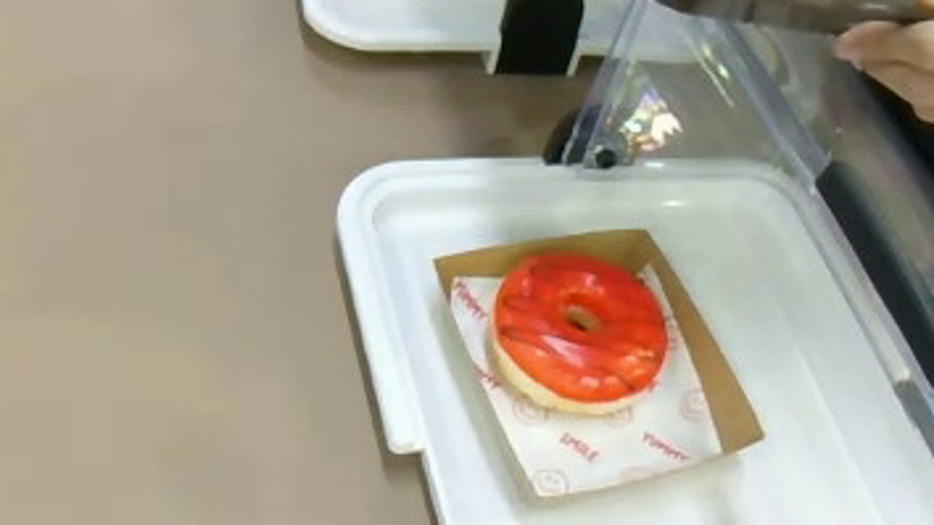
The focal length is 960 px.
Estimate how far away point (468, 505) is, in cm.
43.0
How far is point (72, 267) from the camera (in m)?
0.474
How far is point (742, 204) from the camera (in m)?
0.591
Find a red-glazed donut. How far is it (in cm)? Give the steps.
Pixel: (579, 323)
Endpoints: (495, 313), (664, 355)
Size in the image = √((664 − 495)² + (355 − 313)²) = 174 px
Actual size ≈ 8.7 cm
Depth = focal length × actual size ÷ size in the image = 960 × 8.7 ÷ 174 = 48.0 cm
